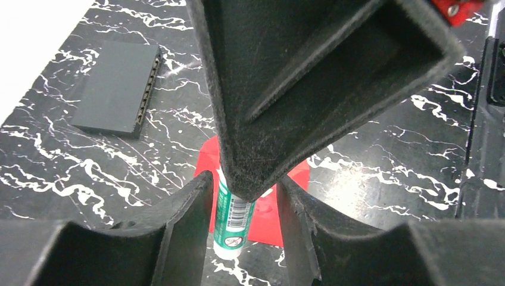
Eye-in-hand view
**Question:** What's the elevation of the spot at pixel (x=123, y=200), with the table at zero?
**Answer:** roughly 0.000 m

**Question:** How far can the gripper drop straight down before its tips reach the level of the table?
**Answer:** roughly 0.227 m

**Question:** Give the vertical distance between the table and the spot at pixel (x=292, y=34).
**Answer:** roughly 0.319 m

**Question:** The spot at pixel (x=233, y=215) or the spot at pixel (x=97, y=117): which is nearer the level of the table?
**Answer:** the spot at pixel (x=97, y=117)

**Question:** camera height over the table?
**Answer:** roughly 0.374 m

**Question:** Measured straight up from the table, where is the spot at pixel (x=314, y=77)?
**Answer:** roughly 0.310 m

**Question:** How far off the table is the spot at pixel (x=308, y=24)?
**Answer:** roughly 0.321 m

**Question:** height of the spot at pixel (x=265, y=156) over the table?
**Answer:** roughly 0.289 m

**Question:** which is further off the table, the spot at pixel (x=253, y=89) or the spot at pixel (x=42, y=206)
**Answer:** the spot at pixel (x=253, y=89)

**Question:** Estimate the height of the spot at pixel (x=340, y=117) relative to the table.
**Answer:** roughly 0.303 m

